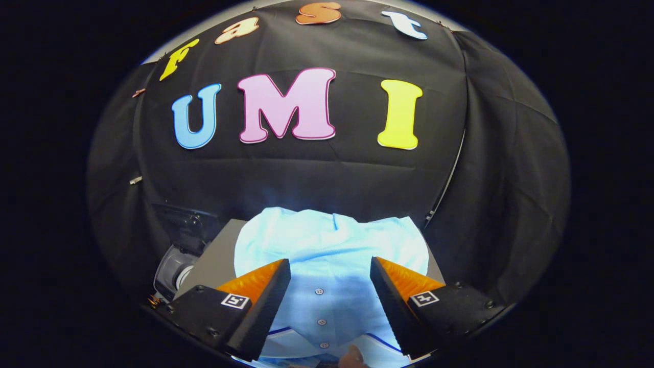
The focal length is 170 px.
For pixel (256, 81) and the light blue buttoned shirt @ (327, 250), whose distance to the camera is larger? Pixel (256, 81)
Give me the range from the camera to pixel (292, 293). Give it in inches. About 6.2 in
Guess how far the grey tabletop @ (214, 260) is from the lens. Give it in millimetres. About 198 mm
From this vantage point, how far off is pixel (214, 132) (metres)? About 0.499 m
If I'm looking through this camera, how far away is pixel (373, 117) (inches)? About 19.4 in
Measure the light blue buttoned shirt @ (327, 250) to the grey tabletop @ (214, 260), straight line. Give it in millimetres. About 188 mm
